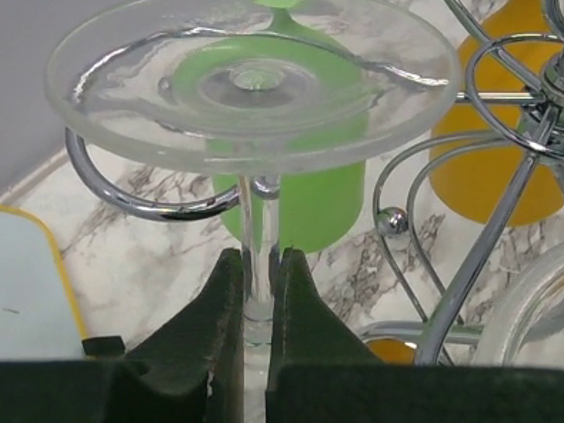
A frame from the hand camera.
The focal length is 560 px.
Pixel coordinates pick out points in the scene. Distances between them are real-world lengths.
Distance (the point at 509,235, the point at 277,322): 0.453 m
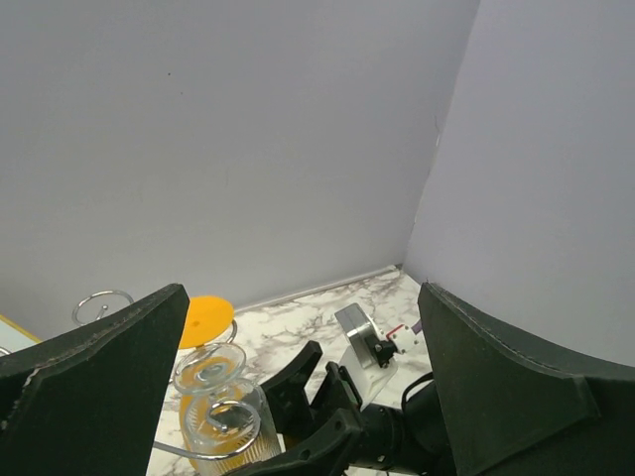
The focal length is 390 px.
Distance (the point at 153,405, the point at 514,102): 0.850 m
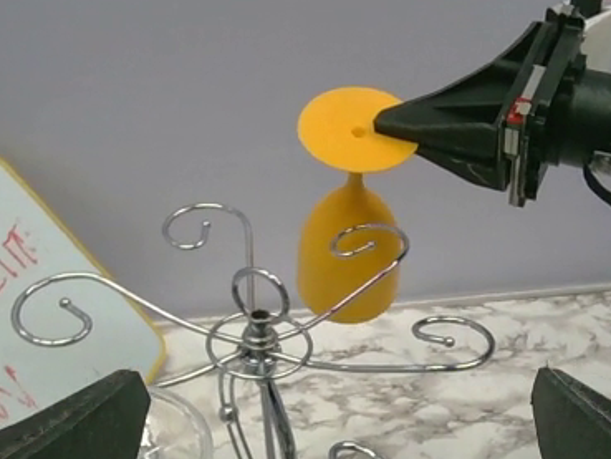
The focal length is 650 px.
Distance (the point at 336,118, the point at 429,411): 0.449 m
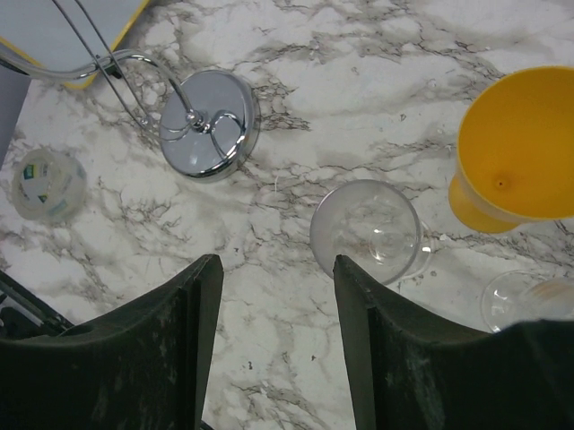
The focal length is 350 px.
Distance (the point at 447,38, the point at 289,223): 0.261 m
